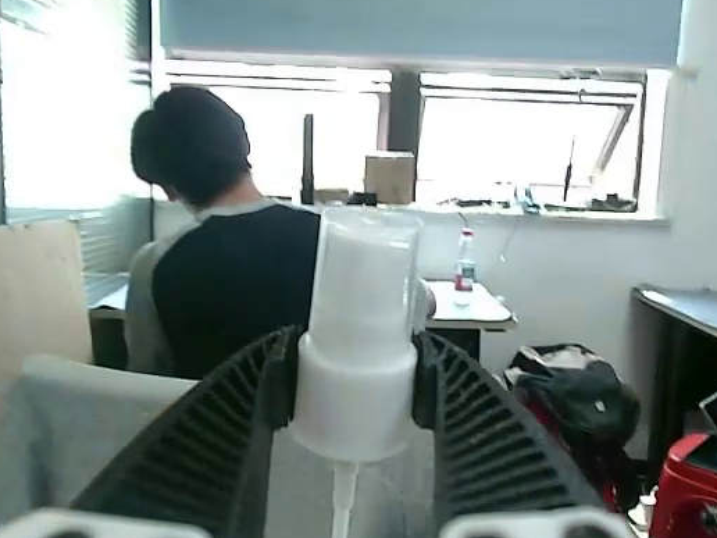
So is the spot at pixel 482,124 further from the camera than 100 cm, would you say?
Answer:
Yes
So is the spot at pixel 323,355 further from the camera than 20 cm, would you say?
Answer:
No
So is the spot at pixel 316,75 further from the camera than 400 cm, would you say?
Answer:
No
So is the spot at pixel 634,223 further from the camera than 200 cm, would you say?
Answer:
Yes
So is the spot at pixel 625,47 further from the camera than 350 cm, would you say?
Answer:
No
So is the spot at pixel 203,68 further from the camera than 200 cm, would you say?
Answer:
Yes
